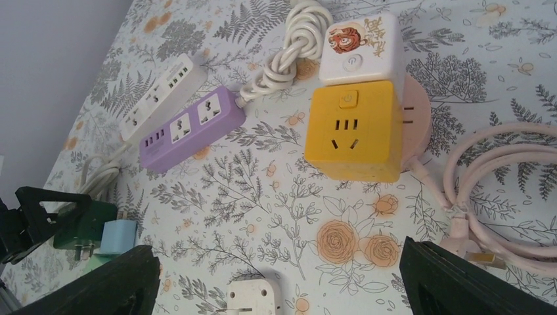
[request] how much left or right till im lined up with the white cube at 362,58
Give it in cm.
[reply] 5.5cm right
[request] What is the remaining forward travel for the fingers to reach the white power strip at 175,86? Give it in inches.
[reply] 13.3in
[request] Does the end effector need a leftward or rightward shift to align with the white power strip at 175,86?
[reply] left
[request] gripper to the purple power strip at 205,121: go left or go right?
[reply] left
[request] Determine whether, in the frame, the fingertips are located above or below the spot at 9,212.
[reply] below
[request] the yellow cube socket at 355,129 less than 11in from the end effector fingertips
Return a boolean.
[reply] true
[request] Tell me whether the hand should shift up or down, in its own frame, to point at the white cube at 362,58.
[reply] up
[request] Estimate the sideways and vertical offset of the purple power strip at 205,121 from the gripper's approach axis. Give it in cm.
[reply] 10.3cm left, 3.8cm down
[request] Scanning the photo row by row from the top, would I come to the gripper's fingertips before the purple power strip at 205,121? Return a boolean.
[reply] false
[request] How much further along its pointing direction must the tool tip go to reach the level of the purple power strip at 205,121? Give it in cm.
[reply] 27.0cm
